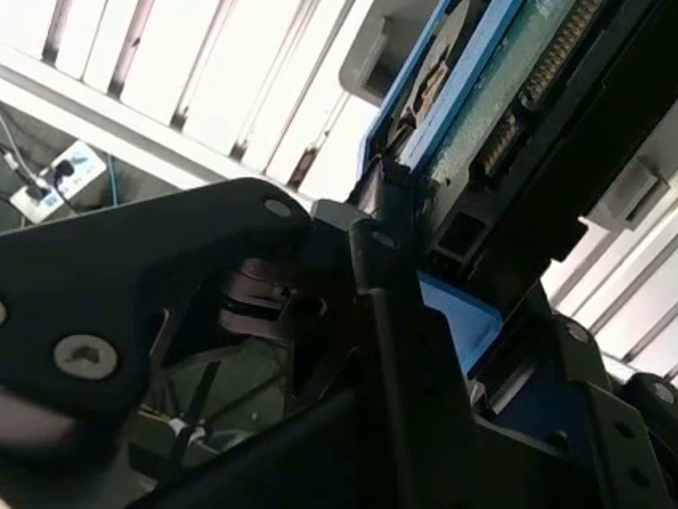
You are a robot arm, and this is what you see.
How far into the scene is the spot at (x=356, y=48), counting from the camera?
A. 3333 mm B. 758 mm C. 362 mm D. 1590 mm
C.
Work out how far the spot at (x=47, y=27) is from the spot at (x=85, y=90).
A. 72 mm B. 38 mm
B.
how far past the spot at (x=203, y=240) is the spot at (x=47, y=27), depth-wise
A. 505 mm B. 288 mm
B.
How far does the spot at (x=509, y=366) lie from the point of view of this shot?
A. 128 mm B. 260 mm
A.
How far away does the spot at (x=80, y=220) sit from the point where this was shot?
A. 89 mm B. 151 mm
A.
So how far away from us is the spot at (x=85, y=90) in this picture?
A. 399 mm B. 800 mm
A.
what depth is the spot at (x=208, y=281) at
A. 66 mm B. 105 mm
B.
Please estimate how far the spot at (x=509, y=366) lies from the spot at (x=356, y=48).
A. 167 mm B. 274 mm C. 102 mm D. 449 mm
B.
